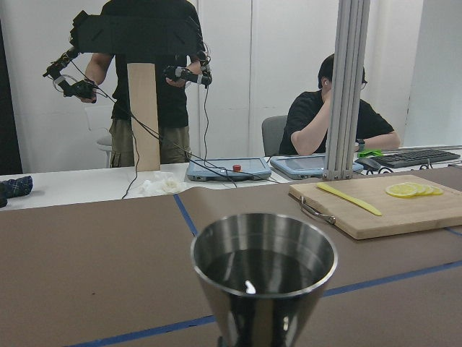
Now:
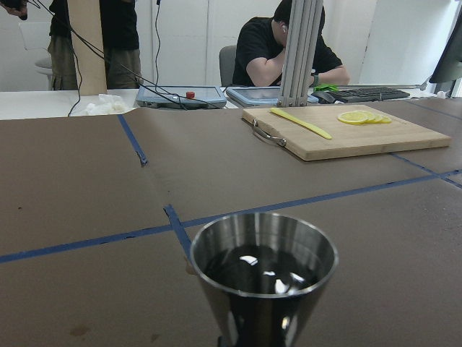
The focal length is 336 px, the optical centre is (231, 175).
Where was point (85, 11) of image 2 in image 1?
[144, 100]
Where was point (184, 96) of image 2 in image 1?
[231, 169]
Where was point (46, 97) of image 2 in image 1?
[107, 174]
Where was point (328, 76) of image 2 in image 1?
[373, 141]
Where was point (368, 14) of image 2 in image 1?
[406, 79]
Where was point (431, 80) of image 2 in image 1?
out of view
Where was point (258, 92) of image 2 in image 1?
[302, 161]
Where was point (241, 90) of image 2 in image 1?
[285, 160]
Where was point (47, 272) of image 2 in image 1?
out of view
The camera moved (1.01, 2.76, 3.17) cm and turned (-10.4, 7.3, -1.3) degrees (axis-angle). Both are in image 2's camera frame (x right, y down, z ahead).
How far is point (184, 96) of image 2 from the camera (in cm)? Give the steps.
Match in image 1: (231, 169)
Lens distortion: small
With the camera's turn undone = (231, 169) rotated by (10.4, -7.3, 1.3) degrees = (188, 106)
Disparity in y = 106 - 96 = 10 px
Pixels from centre = 106 - 175 = -69 px
Depth = (focal length * move down - pixels from centre * move ahead) / disparity = (336 * 2.76 - (-69) * 3.17) / 10 = (927.36 - (-218.73)) / 10 = 1146.09 / 10 = 114.6 cm
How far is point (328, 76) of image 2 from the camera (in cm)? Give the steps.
Match in image 1: (373, 141)
Lens distortion: small
With the camera's turn undone = (373, 141) rotated by (10.4, -7.3, 1.3) degrees = (330, 83)
Disparity in y = 83 - 76 = 7 px, too small to triangulate
Estimated depth ≈ 162.8 cm
